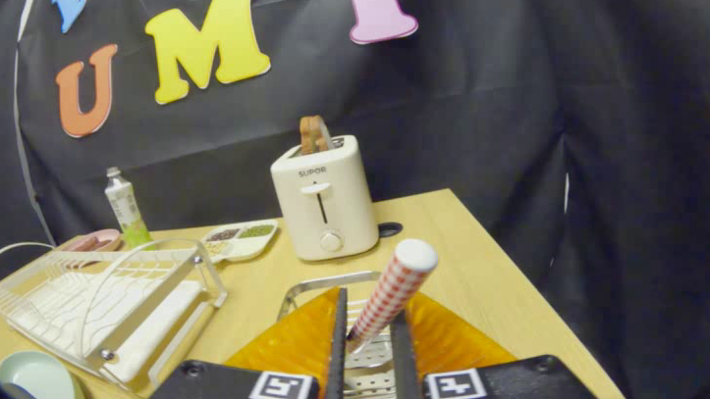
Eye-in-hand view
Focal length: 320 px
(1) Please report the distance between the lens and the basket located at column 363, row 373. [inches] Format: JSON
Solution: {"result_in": 8.1}
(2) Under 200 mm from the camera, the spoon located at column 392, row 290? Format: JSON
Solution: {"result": true}
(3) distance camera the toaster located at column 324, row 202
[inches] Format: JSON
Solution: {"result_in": 15.9}
